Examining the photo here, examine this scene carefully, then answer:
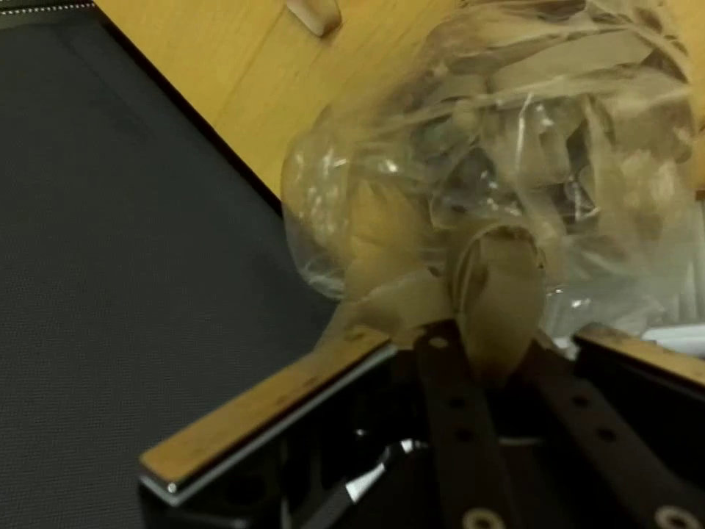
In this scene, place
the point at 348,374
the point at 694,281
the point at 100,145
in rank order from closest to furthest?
the point at 348,374 < the point at 694,281 < the point at 100,145

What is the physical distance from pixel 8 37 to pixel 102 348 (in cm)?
29.5

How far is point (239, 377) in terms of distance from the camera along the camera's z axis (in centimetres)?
45.1

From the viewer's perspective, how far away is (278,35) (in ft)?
1.374

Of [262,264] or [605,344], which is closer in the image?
[605,344]

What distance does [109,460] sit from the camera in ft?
1.212

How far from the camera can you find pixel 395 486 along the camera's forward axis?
0.085 m

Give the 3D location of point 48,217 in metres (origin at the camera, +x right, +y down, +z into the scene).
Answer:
(-0.236, -0.037, 0.420)

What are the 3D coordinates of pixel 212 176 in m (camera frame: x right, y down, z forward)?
(-0.135, -0.085, 0.523)

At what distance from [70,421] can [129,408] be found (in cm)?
3.9

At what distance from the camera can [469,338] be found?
0.126 metres

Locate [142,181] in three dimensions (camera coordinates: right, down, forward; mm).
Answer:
(-188, -75, 485)

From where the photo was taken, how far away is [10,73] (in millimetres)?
457

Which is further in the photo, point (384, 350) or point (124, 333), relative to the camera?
point (124, 333)

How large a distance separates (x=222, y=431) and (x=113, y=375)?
342 millimetres

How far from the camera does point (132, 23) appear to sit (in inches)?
19.02

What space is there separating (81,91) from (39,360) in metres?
0.255

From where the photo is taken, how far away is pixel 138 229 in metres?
0.459

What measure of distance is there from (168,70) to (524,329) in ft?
1.505

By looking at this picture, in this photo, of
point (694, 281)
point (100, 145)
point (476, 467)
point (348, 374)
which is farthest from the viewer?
point (100, 145)

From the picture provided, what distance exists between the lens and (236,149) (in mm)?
490

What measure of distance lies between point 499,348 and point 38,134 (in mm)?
454

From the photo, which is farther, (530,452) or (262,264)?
(262,264)
